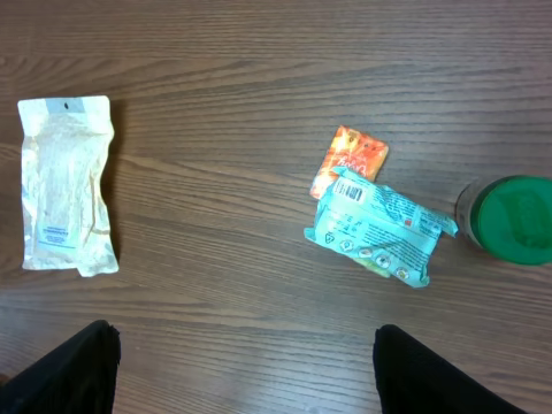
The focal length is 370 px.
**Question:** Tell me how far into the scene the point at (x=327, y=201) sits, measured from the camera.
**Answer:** 35.9 cm.

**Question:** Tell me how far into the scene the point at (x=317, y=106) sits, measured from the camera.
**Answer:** 39.8 cm.

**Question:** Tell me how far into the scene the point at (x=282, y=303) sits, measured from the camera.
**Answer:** 42.0 cm.

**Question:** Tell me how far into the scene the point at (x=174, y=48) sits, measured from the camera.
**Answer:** 43.7 cm.

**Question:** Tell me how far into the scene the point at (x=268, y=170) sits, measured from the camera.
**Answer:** 41.6 cm.

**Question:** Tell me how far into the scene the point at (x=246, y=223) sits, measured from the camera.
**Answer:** 42.5 cm.

